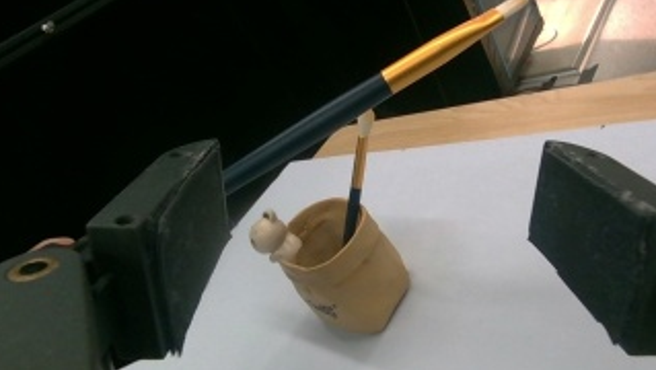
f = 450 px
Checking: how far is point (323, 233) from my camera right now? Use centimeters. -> 34.2cm
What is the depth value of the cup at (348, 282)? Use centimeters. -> 28.8cm
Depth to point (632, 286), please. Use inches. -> 2.8in
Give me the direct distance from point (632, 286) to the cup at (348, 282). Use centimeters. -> 22.5cm
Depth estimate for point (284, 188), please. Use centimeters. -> 58.4cm
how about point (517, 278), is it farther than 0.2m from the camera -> yep
